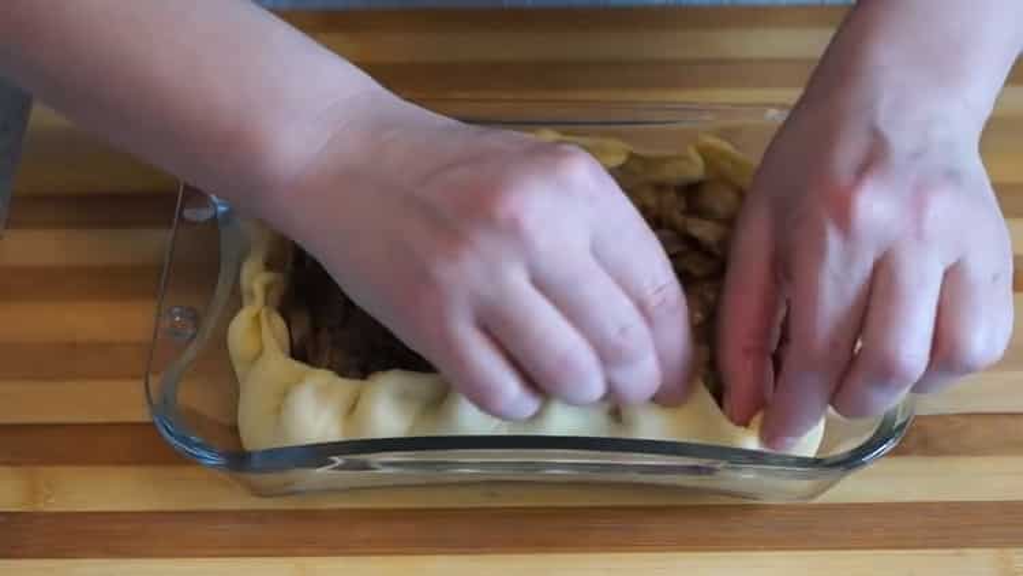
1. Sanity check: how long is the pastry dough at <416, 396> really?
Around 20.5 centimeters
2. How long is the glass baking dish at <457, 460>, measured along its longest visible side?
Around 27.0 centimeters
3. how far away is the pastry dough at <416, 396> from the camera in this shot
Around 69.6 centimeters
